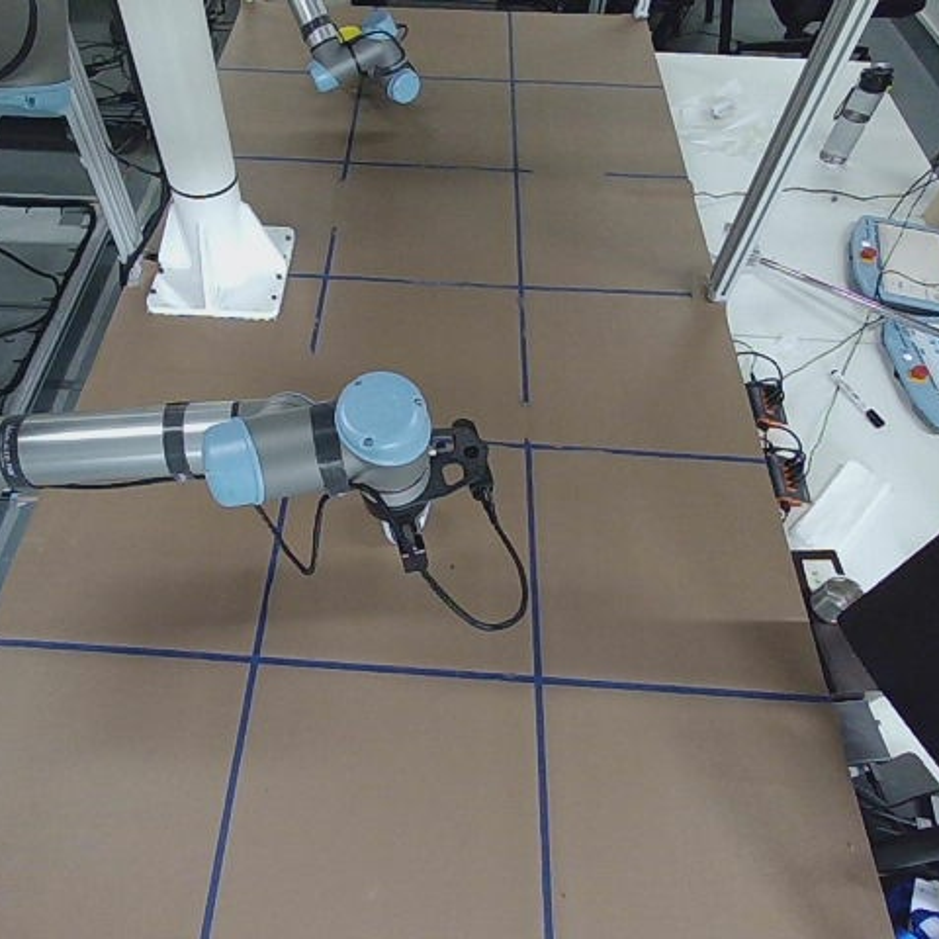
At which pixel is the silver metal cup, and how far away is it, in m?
(834, 595), 1.099 m
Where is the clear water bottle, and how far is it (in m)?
(859, 104), 1.811 m
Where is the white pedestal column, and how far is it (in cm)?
(214, 257), 137.0 cm
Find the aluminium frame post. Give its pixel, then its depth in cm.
(842, 34), 101.6 cm
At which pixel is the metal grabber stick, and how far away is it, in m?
(810, 280), 1.631 m
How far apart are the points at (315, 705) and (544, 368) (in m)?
0.733
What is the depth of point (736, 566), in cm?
111.0
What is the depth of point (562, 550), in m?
1.123
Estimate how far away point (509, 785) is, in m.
0.929
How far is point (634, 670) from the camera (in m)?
1.016
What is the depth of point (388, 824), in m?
0.904
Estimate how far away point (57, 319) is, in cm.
243.6
